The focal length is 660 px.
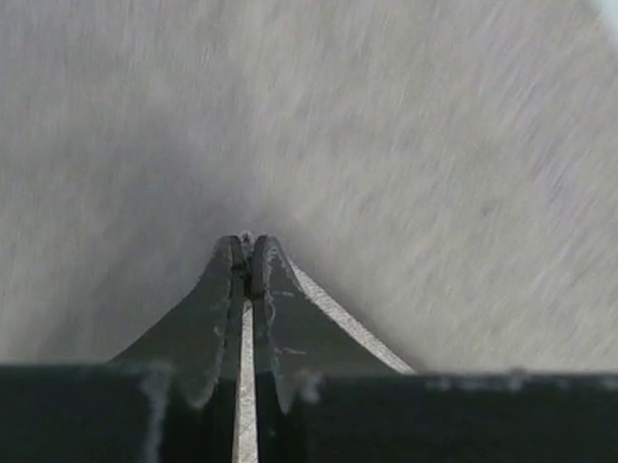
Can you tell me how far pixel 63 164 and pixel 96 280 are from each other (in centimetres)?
3.3

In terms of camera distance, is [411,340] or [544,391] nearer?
[544,391]

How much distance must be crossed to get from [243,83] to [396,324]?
86mm

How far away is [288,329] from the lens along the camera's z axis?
0.094 metres

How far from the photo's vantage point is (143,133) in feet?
0.543

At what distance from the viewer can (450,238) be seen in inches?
7.89

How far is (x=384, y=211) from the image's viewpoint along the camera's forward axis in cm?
19.2

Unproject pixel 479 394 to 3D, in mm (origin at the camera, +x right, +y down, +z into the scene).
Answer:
(9, 8, 35)

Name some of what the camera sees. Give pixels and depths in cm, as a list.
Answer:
- fabric [268, 19]: 16.6 cm

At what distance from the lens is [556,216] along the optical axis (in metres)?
0.209

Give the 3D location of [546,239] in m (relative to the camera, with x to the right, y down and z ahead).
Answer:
(0.073, 0.002, 0.211)

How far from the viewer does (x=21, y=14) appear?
0.487 ft

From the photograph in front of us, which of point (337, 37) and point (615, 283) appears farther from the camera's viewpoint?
point (615, 283)

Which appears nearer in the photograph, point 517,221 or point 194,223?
point 194,223

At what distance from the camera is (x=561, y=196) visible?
0.208 metres

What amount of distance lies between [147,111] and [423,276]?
0.311ft

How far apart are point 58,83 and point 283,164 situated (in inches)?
2.46

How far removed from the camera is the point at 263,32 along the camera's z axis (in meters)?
0.167
